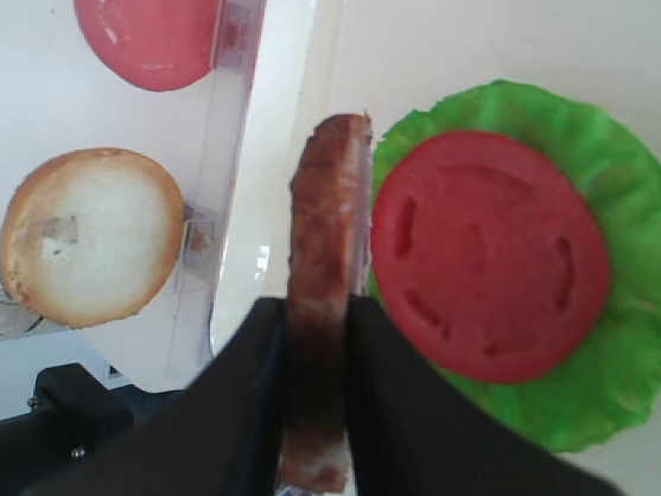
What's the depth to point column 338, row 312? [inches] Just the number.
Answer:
4.3
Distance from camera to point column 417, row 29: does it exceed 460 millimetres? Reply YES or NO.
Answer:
NO
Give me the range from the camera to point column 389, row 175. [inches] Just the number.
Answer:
8.4
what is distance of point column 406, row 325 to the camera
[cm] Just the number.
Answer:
21.4
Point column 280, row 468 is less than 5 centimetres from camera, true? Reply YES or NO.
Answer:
NO
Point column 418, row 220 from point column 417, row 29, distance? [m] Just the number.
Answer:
0.087
